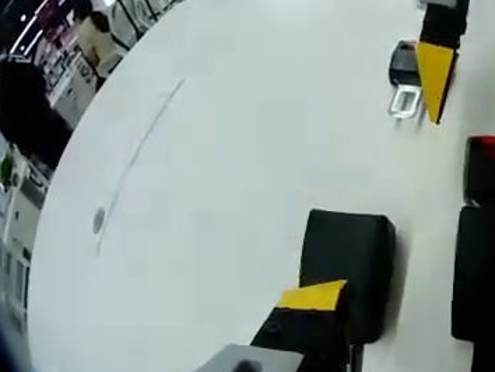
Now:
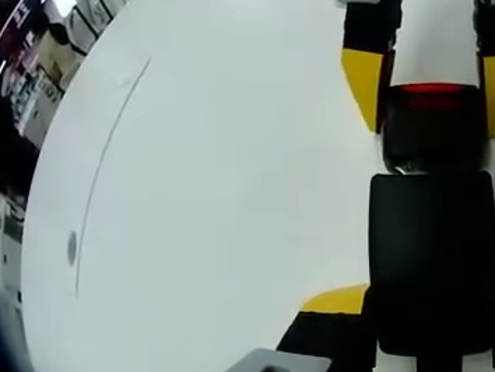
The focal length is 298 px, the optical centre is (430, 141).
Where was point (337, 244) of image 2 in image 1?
[292, 248]
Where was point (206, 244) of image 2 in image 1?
[206, 233]
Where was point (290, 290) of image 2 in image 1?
[255, 274]
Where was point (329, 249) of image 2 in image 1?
[286, 251]
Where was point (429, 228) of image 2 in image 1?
[336, 245]
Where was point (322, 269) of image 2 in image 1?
[279, 263]
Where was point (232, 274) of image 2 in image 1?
[220, 257]
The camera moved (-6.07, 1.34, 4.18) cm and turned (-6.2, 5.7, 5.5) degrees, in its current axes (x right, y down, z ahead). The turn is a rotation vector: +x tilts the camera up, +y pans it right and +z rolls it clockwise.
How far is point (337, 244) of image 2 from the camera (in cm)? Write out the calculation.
In image 1: (292, 248)
Lens distortion: too large to triangulate
Depth ≈ 13.7 cm
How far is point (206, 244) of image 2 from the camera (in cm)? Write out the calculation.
In image 1: (206, 233)
Lens distortion: too large to triangulate
Depth ≈ 13.3 cm
